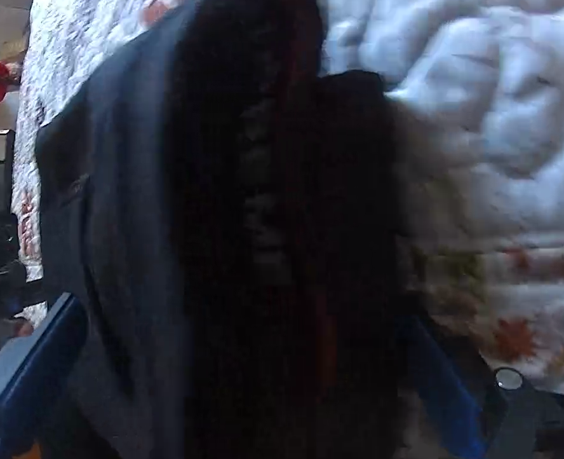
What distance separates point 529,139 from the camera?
3.91 inches

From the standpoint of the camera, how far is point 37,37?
82.2cm

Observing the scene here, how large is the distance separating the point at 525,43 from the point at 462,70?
0.025 metres

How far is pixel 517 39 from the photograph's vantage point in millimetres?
96

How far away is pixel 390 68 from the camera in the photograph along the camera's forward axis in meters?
0.131

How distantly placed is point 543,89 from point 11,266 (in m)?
0.441

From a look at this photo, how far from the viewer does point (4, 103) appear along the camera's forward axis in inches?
82.95

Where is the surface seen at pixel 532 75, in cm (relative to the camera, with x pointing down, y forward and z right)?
(-4.4, 9.4, 7.8)

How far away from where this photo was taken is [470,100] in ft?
0.369

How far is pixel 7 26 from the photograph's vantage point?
2103 millimetres

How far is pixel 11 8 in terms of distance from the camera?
2.104 meters

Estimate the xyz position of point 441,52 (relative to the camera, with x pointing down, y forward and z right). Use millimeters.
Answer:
(-59, 117, 57)

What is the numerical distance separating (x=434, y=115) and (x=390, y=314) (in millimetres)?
69

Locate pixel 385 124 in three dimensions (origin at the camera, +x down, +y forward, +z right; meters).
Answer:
(-0.036, 0.129, 0.037)

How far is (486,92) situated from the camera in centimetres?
10.8
